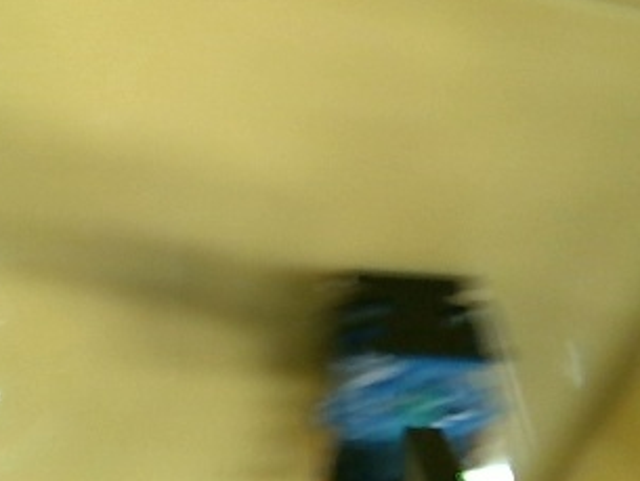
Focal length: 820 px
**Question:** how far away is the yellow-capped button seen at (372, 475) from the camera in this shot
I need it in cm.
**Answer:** 19.6 centimeters

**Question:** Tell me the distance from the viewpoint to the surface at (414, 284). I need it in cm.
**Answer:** 19.6 centimeters

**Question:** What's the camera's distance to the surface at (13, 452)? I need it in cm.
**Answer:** 22.5 centimeters

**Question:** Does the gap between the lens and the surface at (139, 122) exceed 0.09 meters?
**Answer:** Yes

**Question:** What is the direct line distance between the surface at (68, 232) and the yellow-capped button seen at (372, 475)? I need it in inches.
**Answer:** 3.5 inches

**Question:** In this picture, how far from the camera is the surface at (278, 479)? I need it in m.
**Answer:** 0.240 meters

